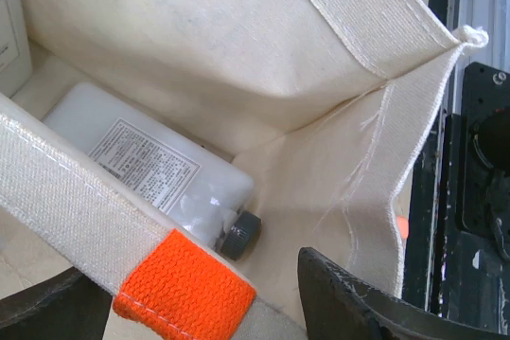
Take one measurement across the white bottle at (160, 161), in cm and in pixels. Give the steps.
Physical size: about 17.6 cm
Opposite edges: (68, 93), (256, 232)
Apparent size = sqrt((256 - 68)^2 + (232 - 93)^2) = 234 px
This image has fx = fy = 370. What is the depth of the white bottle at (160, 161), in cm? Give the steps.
Depth = focal length * physical size / apparent size = 370 * 17.6 / 234 = 27.8 cm
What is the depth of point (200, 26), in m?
0.213
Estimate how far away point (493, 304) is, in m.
0.353
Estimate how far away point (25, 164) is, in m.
0.115
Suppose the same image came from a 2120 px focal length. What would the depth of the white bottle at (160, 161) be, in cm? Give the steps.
Depth = focal length * physical size / apparent size = 2120 * 17.6 / 234 = 159.5 cm
